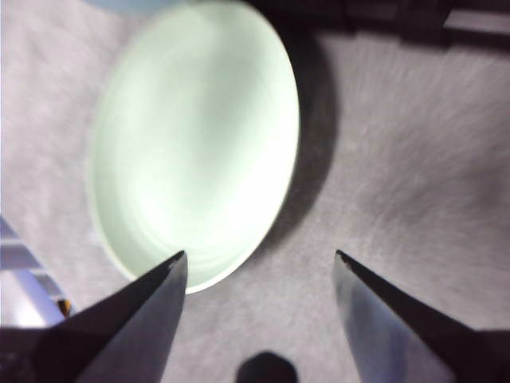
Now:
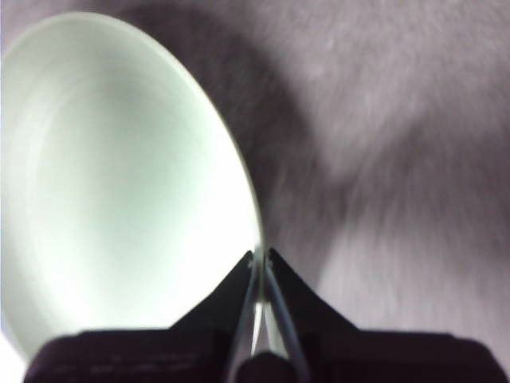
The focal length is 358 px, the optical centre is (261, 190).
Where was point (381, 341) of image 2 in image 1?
on the gripper
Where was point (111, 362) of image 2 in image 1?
on the gripper
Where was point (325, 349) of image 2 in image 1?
on the gripper
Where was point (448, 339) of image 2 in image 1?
on the gripper
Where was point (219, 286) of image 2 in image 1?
on the gripper
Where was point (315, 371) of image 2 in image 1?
on the gripper
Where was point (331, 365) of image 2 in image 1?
on the gripper
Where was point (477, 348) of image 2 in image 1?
on the gripper
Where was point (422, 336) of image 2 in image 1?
on the gripper
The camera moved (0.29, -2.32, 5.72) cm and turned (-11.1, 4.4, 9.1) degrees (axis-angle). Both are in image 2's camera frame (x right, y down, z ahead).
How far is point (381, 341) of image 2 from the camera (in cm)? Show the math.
In image 1: it moves with the camera, so can't triangulate
Depth ≈ 5.7 cm
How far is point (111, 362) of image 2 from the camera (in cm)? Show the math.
In image 1: it moves with the camera, so can't triangulate
Depth ≈ 5.3 cm
